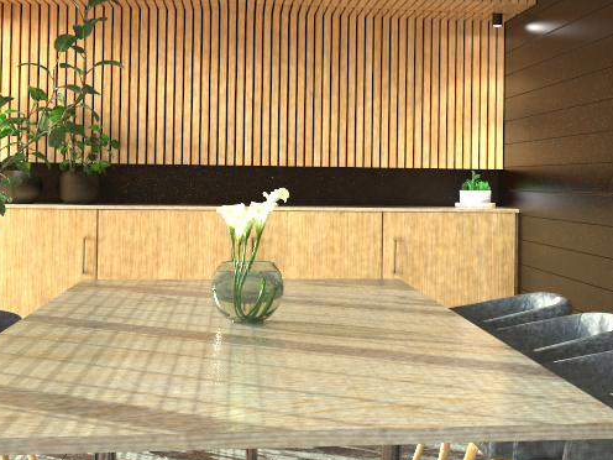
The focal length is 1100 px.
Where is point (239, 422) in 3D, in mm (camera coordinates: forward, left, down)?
(2676, 157, 455)

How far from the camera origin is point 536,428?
8.58 ft

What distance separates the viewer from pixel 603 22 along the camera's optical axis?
7.49 metres

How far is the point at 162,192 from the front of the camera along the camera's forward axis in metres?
10.4

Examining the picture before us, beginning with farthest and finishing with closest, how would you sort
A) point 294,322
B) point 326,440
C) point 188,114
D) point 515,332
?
point 188,114, point 515,332, point 294,322, point 326,440

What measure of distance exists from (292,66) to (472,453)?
6.08 metres

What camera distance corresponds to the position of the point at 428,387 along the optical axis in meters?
3.10

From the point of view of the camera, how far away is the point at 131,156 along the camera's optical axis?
33.5ft

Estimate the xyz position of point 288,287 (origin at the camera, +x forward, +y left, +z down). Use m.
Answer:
(5.98, 0.09, 0.31)

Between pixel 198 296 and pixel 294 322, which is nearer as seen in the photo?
pixel 294 322

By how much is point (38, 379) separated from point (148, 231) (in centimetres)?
643

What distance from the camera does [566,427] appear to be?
2.62 meters

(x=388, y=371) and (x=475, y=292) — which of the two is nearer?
(x=388, y=371)

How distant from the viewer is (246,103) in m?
10.3

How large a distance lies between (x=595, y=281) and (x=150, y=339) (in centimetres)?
449

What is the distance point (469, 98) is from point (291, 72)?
67.7 inches

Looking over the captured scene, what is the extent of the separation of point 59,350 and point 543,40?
6.27 metres

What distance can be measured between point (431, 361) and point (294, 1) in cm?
646

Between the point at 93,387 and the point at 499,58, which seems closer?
the point at 93,387

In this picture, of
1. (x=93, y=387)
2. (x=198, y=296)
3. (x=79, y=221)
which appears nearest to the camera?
(x=93, y=387)

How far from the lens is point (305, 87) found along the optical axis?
10489mm

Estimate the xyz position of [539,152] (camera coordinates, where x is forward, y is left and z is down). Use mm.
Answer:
(9158, -1976, -652)

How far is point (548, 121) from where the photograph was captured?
29.2ft
